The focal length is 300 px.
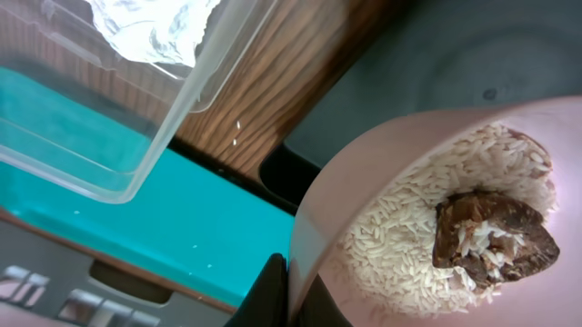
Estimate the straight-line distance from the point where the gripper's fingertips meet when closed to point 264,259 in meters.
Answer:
0.325

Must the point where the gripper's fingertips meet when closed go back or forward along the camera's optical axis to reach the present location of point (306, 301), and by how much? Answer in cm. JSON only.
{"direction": "back", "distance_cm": 3.1}

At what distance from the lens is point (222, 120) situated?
0.780ft

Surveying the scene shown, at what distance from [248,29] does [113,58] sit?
10.7cm

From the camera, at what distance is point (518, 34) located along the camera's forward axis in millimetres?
155

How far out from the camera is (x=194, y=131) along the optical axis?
0.253 m

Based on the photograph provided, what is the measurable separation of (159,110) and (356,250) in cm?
19.5

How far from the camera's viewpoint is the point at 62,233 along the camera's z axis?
1.396 ft

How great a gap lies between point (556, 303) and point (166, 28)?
8.71 inches

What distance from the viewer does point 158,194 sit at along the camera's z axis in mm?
332

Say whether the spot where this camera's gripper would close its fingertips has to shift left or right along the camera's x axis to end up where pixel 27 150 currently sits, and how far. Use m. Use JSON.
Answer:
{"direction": "left", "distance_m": 0.127}

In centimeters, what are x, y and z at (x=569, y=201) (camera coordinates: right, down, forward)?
(10.5, 1.5, 10.9)

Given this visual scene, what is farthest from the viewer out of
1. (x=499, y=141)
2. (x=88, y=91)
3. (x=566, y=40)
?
(x=88, y=91)

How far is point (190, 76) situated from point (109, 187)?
0.084m

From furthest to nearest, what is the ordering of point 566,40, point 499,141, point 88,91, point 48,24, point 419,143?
1. point 88,91
2. point 48,24
3. point 566,40
4. point 499,141
5. point 419,143

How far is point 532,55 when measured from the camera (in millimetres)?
162

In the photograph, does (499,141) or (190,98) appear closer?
(499,141)

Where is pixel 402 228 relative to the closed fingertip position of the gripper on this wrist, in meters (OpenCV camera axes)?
(0.047, -0.007, 0.028)

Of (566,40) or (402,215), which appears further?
(566,40)

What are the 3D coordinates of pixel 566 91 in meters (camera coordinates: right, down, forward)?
(0.163, -0.041, 0.172)

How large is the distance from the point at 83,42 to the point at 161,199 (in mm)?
184

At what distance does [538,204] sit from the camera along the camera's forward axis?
113 millimetres

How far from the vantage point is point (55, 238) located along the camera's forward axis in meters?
0.493

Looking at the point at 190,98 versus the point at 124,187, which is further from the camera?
the point at 190,98

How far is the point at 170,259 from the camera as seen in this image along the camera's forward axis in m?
0.462

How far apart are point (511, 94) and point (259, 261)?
0.342 meters

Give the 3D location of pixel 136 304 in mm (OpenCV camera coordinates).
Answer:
(-273, 257, 525)
